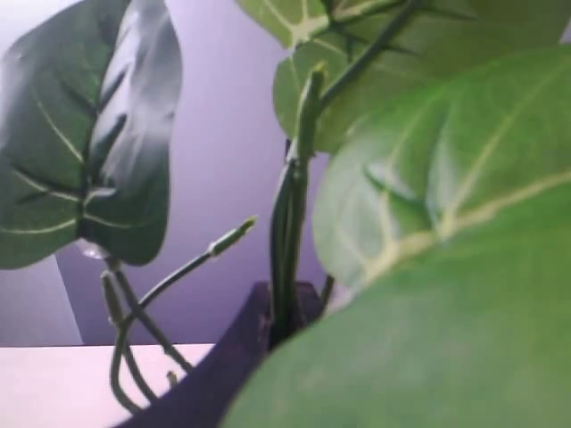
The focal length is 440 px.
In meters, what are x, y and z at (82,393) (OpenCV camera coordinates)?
(-0.294, 0.290, 0.648)

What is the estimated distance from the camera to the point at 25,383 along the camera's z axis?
2.309ft

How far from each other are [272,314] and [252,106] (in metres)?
0.810

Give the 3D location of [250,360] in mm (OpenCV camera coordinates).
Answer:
(-6, 29, 78)

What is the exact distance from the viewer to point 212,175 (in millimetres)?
933

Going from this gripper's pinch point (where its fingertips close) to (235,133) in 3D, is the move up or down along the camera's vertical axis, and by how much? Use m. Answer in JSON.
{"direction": "up", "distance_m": 0.159}

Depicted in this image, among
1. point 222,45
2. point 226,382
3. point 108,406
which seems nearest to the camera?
point 226,382

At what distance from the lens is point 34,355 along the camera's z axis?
2.620ft

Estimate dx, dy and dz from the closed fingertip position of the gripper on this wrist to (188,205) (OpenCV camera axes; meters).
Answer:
(-0.209, -0.009, 0.842)

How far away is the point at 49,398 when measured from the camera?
65.4 cm

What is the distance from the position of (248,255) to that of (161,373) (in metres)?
0.370

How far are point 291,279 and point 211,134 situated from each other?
828mm

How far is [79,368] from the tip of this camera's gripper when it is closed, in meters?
0.731

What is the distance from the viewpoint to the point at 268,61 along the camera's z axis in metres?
0.849

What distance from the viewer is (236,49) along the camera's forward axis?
85.1 cm

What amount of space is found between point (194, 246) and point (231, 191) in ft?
0.537

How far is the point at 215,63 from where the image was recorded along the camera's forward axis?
86.5 cm

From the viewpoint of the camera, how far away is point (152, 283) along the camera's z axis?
41.14 inches

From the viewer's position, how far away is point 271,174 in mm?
916

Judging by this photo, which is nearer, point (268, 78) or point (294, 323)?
point (294, 323)

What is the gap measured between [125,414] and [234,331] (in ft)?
1.943

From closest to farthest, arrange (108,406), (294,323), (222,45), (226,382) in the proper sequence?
(226,382)
(294,323)
(108,406)
(222,45)

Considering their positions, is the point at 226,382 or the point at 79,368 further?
the point at 79,368

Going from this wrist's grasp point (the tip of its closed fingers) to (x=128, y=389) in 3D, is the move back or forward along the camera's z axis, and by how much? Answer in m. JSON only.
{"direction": "forward", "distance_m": 0.513}

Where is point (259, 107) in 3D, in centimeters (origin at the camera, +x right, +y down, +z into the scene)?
(-5.0, -17.5, 87.8)

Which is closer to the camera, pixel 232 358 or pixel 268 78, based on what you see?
pixel 232 358

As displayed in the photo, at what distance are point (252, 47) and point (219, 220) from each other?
36.8cm
